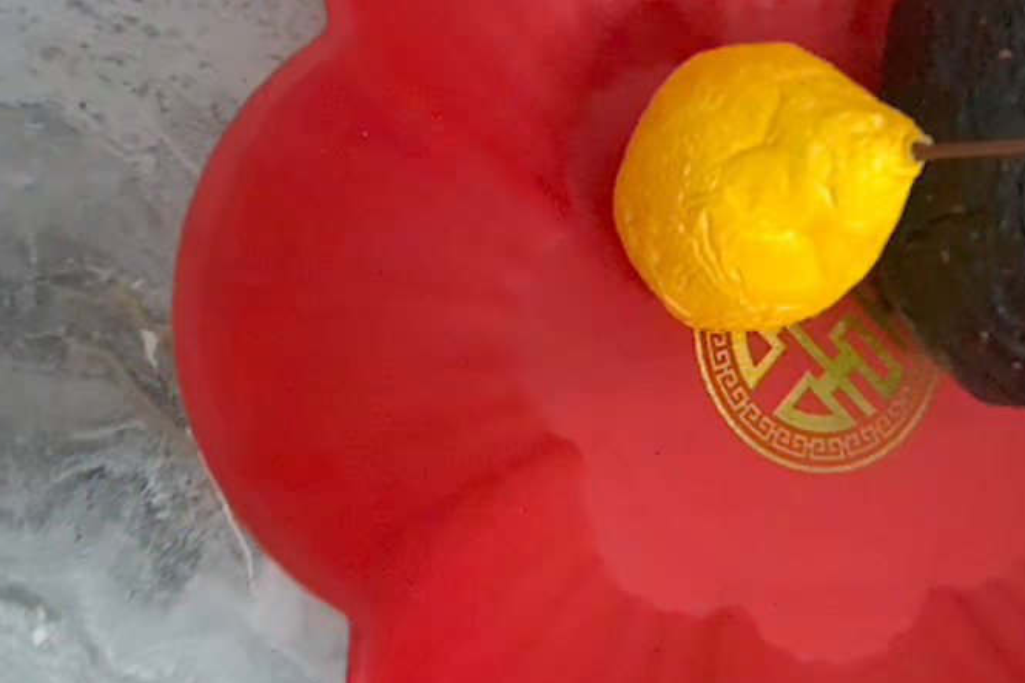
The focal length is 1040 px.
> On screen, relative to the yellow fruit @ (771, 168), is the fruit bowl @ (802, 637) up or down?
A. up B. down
B
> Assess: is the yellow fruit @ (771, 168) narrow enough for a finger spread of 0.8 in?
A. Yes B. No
B
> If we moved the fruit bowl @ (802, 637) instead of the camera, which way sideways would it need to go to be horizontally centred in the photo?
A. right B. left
B
